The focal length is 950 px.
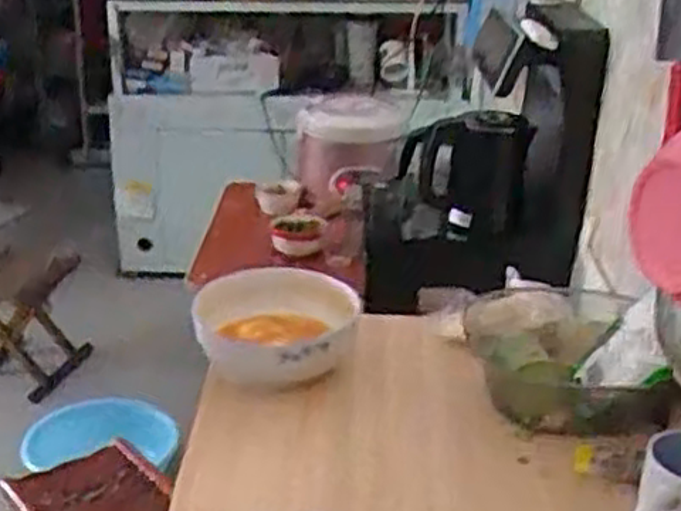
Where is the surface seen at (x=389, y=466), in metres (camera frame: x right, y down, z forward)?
(0.047, 0.201, 0.895)

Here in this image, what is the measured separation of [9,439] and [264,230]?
0.86m

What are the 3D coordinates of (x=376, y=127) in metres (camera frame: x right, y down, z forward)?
(0.077, -0.277, 2.089)

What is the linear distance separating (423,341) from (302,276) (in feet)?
0.53

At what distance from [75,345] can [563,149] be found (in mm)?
1515

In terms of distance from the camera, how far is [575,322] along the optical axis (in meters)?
1.05

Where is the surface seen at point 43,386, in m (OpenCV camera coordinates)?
(-0.766, 0.337, 2.378)

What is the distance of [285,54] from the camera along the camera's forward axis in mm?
2691

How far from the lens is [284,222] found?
2051 mm

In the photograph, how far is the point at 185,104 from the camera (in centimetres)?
281.2

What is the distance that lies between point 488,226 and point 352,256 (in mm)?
343

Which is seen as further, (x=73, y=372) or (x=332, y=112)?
(x=73, y=372)

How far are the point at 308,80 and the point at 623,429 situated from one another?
1.92 m

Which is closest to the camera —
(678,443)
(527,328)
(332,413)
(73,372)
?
(678,443)

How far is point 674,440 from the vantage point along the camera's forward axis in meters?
0.75

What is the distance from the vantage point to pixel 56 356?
241.4cm

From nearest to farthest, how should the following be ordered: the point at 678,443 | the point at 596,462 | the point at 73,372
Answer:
the point at 678,443 → the point at 596,462 → the point at 73,372

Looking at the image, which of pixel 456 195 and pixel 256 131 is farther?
pixel 256 131

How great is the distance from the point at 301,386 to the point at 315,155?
1.33 meters

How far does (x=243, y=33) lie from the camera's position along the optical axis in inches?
106.26

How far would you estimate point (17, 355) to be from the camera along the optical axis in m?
2.37

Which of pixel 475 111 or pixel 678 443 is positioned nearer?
pixel 678 443

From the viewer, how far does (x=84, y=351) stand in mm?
2495
